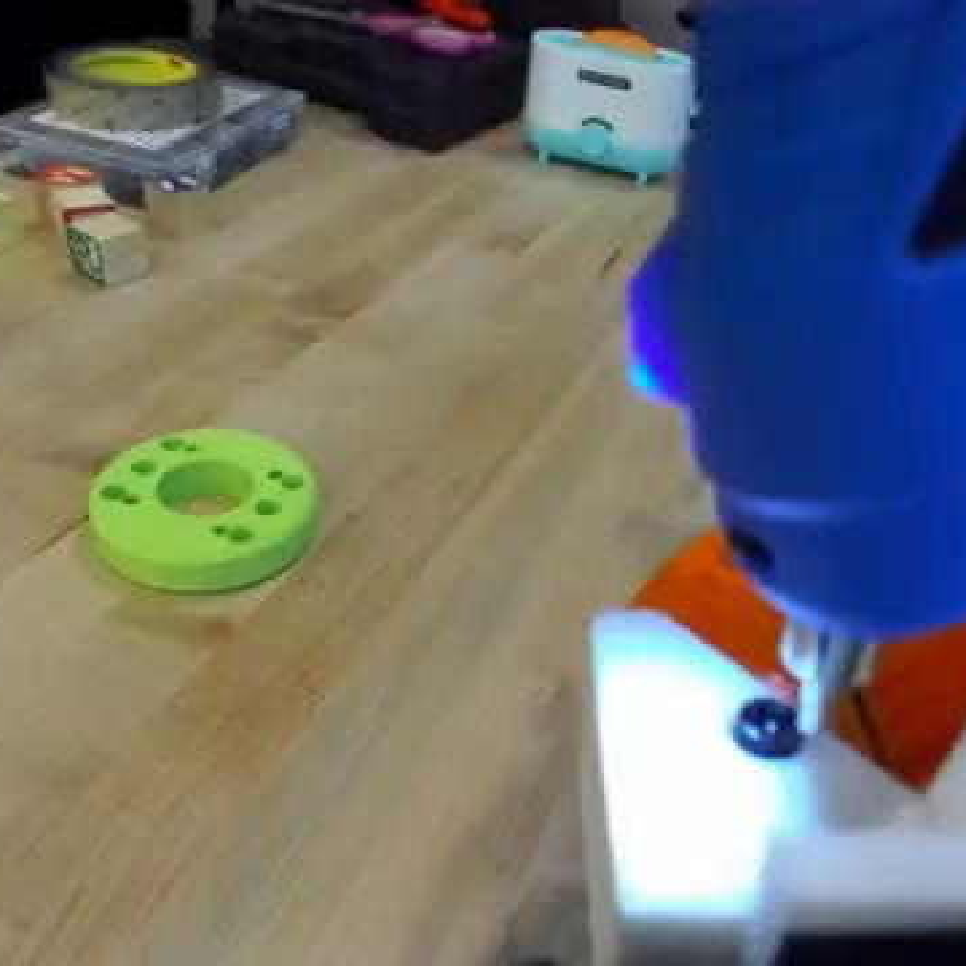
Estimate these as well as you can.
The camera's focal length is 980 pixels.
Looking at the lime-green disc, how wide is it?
85 millimeters.
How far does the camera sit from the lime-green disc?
417 millimeters.
